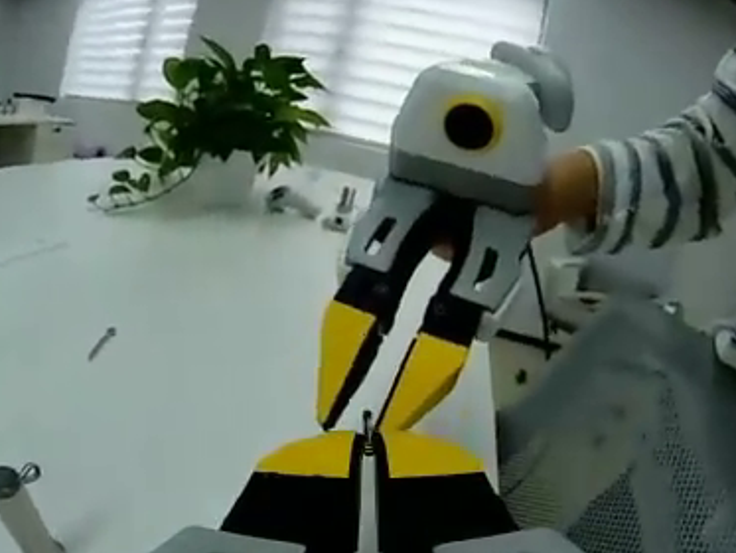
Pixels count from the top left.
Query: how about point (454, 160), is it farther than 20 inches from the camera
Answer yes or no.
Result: no
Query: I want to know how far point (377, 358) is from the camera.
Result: Estimated at 16.4 inches.
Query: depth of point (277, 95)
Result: It's about 30.0 inches away.
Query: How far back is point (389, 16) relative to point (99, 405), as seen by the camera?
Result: That's about 75.6 inches.
